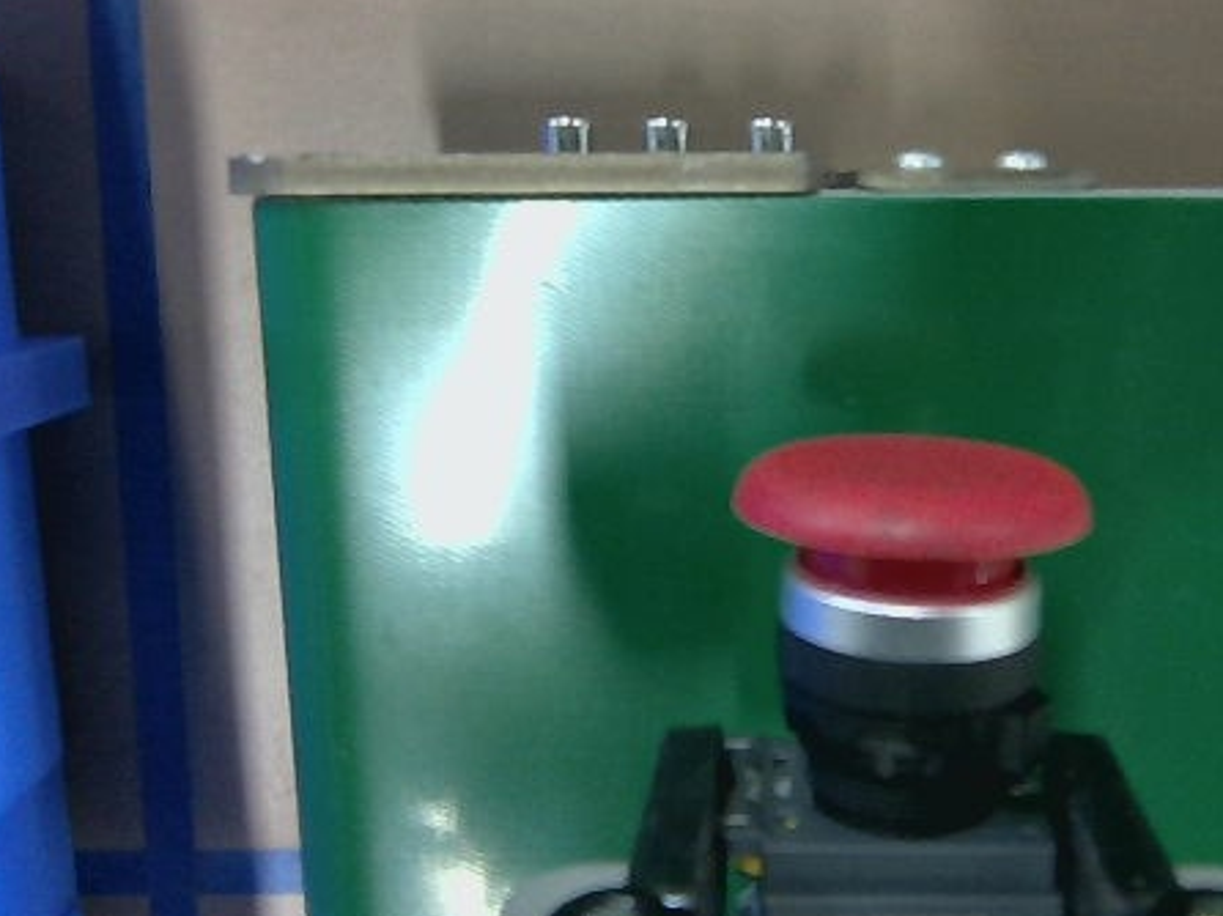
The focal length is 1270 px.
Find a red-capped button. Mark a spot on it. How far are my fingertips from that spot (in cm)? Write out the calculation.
Where the fingertips would meet: at (901, 804), depth ≈ 16.0 cm
Red-capped button: at (889, 514), depth ≈ 14.0 cm
Forward = object depth - fingertip depth = 14.0 - 16.0 = -2.0 cm
Right of the fingertips ≈ -0.3 cm
Down from the fingertips ≈ -3.9 cm
Distance = √(forward² + right² + down²) = √((-2.0)² + (-0.3)² + (-3.9)²) = 4.4 cm
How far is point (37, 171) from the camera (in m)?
0.240
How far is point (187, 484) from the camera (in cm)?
25.0
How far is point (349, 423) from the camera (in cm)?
17.8
